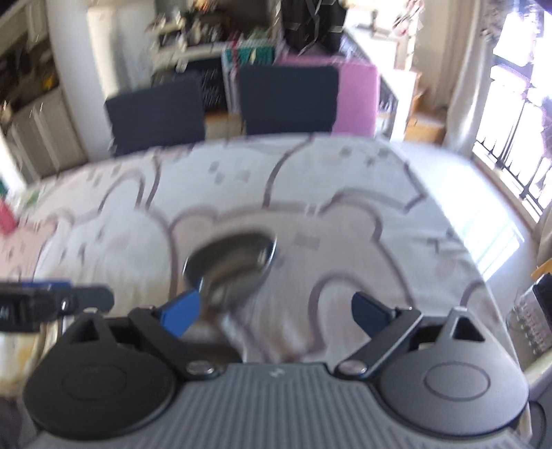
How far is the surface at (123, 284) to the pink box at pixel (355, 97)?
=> 1.882 meters
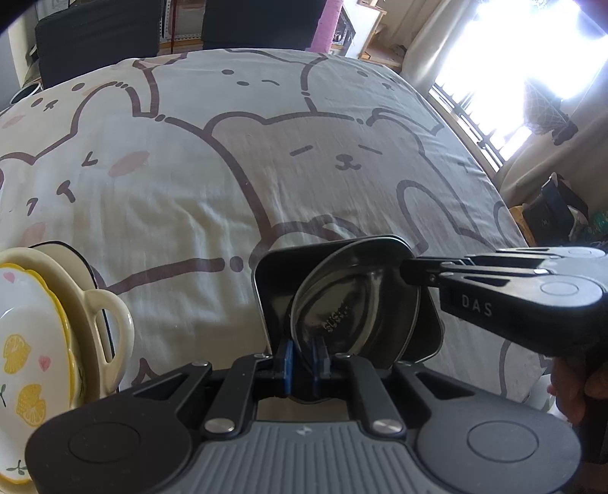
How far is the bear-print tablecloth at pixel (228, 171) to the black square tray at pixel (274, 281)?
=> 0.158 meters
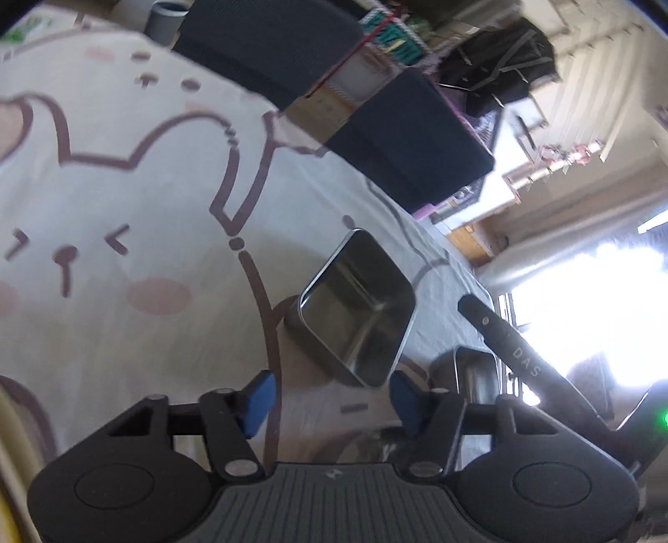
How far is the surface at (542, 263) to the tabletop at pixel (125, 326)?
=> 2.891 meters
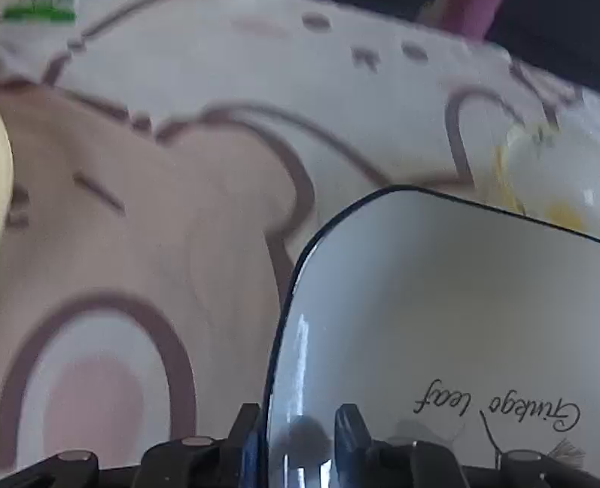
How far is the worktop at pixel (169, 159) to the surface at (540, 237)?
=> 0.214 meters
